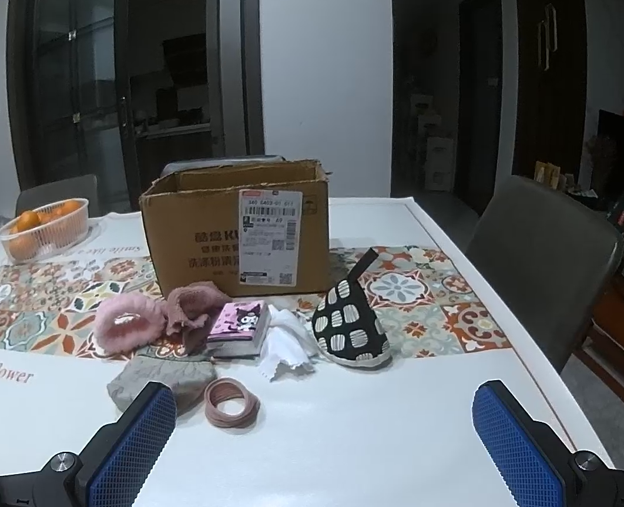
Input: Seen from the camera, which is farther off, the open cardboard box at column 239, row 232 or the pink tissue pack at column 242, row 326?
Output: The open cardboard box
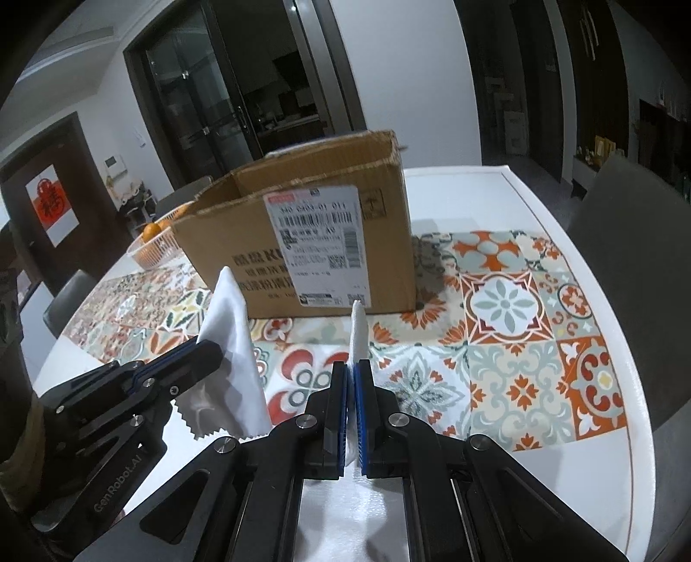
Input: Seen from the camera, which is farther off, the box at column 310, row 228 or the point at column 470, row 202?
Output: The point at column 470, row 202
